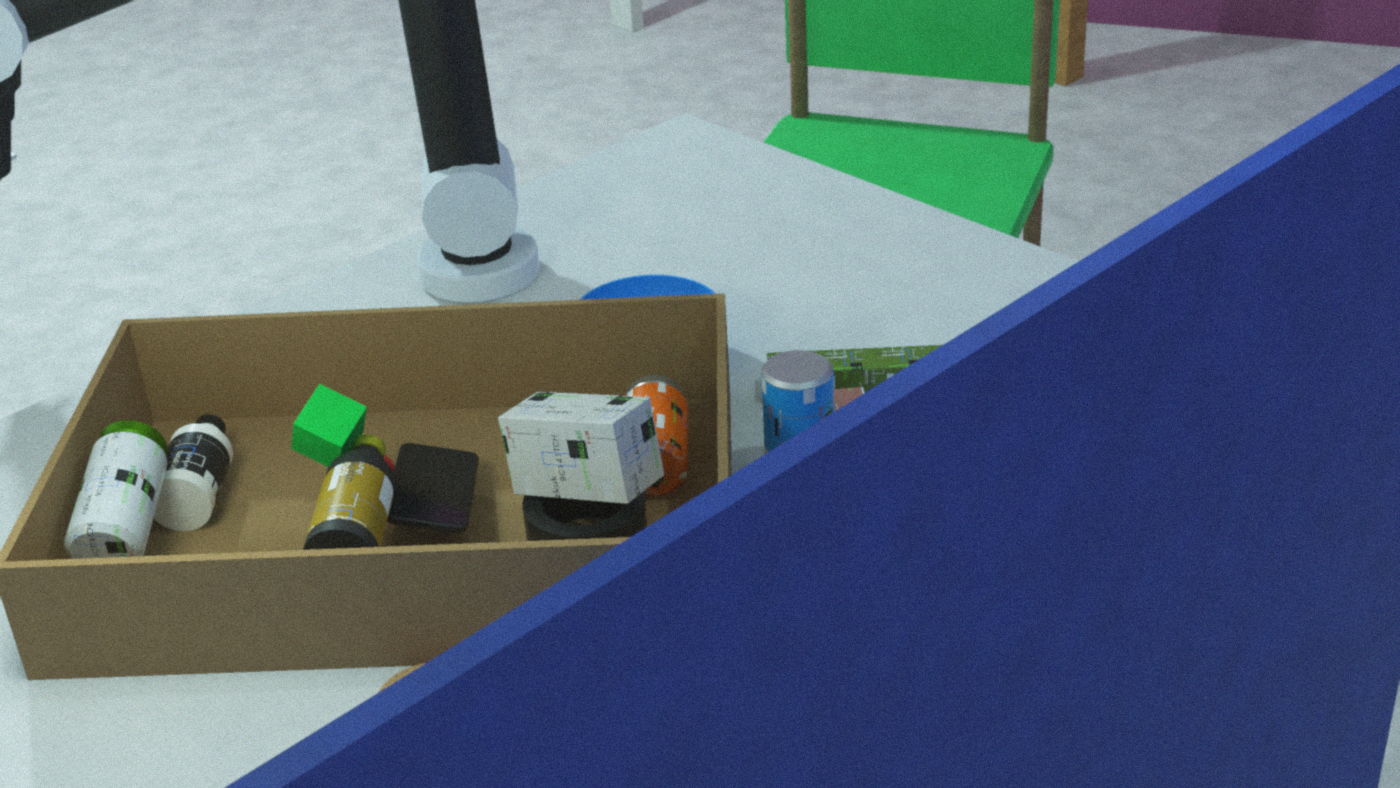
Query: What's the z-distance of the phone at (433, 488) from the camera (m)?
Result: 1.69
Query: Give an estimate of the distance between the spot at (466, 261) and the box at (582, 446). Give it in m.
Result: 0.54
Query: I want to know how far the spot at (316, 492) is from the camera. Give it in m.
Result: 1.77
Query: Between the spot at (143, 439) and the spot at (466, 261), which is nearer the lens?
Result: spot at (143, 439)
